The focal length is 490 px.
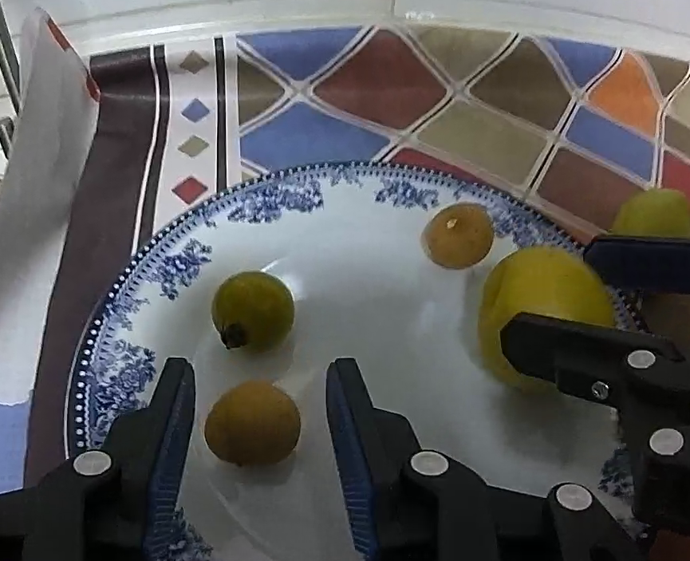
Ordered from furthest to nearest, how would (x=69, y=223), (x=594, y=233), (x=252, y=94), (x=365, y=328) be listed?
1. (x=252, y=94)
2. (x=594, y=233)
3. (x=69, y=223)
4. (x=365, y=328)

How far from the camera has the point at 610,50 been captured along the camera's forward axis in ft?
1.055

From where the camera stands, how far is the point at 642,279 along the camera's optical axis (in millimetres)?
155

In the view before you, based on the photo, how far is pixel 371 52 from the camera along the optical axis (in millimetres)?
281

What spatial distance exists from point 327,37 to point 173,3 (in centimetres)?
9.9

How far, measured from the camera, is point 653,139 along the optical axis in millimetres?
319

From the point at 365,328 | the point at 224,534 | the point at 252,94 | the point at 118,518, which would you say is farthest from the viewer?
the point at 252,94

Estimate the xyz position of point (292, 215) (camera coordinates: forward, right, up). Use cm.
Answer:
(21.1, -2.3, 2.8)

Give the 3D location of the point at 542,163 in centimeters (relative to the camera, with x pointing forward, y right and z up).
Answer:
(27.3, 12.1, 6.7)

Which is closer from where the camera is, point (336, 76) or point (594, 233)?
point (594, 233)

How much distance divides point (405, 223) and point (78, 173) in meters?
0.170

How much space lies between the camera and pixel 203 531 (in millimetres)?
124

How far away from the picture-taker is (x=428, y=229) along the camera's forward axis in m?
0.203

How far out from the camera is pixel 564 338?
12.5 cm

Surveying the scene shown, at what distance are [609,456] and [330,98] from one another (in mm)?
249

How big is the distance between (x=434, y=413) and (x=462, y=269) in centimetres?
6.6

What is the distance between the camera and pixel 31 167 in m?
0.176

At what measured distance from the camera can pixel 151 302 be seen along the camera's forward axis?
0.172 metres

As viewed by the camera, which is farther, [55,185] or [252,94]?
[252,94]

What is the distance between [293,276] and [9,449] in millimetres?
131

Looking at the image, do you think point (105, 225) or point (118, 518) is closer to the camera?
point (118, 518)

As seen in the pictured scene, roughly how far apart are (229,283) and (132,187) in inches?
4.15

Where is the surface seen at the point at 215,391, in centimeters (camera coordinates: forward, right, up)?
(15.8, -4.3, -3.8)
